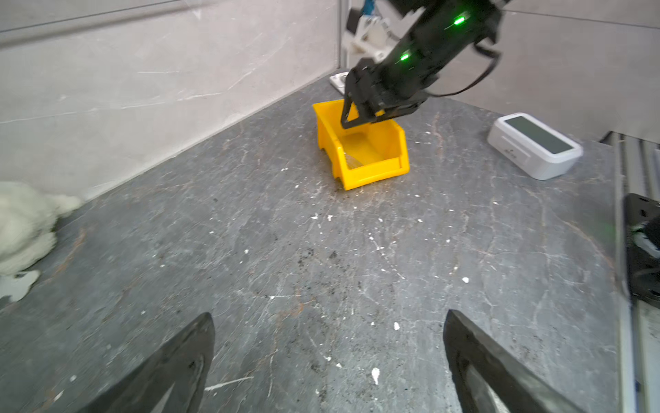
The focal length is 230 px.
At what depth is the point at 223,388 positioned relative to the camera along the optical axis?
23.7 centimetres

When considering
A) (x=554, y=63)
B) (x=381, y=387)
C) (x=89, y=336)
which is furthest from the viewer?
(x=554, y=63)

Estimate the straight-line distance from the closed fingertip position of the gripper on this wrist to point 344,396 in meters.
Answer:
0.190

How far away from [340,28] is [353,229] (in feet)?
2.196

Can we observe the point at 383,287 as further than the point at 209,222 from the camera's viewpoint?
No

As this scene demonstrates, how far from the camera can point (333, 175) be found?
0.445 metres

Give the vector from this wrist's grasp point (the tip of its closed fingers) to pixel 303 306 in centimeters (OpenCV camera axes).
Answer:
(-3.3, 7.3, 19.3)

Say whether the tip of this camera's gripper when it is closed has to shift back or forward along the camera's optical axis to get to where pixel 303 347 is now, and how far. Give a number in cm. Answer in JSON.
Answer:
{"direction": "forward", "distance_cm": 16.4}

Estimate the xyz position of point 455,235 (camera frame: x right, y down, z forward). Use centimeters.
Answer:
(19.3, 4.9, 35.3)

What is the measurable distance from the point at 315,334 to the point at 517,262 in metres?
0.290

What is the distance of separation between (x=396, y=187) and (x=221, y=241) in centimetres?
30.9

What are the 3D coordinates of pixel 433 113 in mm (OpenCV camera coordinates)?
(271, -213, 599)

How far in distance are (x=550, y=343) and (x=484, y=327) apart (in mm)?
67

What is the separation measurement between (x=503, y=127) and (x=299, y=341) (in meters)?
0.519

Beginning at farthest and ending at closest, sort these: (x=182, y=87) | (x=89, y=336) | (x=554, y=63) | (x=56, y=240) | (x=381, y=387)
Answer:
(x=554, y=63) > (x=182, y=87) > (x=56, y=240) > (x=89, y=336) > (x=381, y=387)

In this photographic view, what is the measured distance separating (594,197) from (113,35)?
84.4 cm

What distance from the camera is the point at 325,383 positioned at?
0.238 metres

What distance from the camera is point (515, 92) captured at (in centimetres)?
60.8

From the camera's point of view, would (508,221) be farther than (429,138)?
No

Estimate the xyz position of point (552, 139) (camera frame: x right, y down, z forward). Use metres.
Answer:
(0.418, -0.107, 0.430)

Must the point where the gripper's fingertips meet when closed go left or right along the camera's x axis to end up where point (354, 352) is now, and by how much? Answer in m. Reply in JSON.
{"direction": "right", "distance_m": 0.028}

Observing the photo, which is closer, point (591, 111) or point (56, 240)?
point (56, 240)

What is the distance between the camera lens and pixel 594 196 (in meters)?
0.398

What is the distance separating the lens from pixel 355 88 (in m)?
0.319

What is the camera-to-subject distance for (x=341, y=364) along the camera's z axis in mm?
248

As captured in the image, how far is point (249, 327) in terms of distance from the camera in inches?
10.79

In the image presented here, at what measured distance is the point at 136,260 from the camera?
0.336 meters
